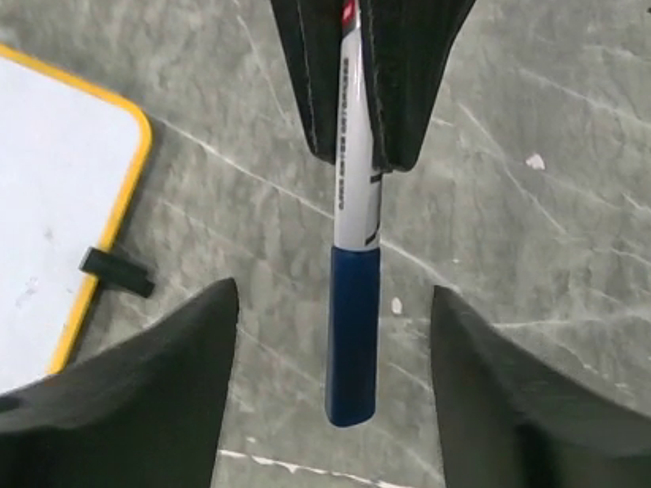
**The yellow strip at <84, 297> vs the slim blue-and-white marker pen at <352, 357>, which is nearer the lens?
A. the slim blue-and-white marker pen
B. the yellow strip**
A

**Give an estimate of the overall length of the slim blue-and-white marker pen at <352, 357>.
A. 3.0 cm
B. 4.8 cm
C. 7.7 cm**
C

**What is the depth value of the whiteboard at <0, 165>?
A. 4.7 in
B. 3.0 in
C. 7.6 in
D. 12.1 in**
D

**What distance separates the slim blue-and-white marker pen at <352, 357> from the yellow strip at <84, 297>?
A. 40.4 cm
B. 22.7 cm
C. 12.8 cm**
B

